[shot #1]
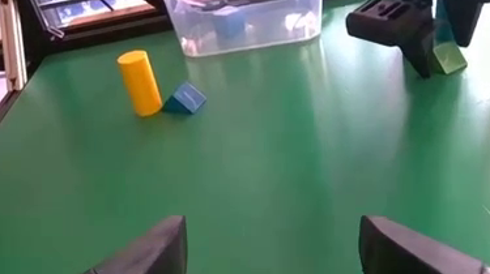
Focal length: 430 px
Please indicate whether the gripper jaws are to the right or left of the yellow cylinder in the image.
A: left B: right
B
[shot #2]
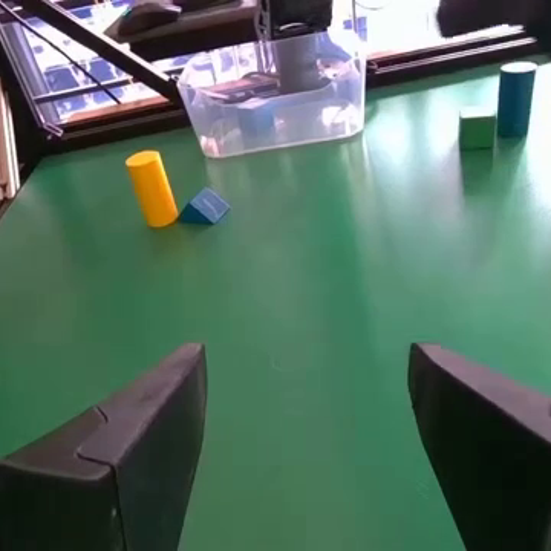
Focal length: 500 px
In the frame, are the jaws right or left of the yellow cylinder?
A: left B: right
B
